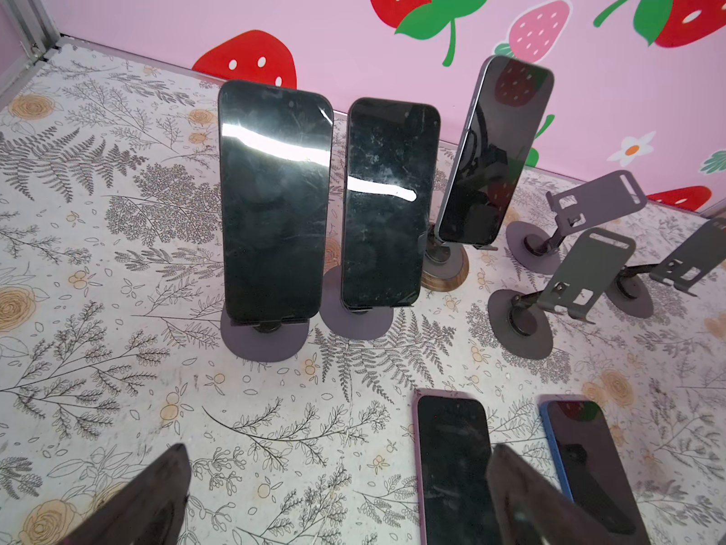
The slim phone seen at x=276, y=123 less wide than 0.2 metres? Return a boolean. true
Give me the direct distance from the slim phone seen at x=276, y=123 to the back phone seen at x=451, y=434. Answer in m. 0.274
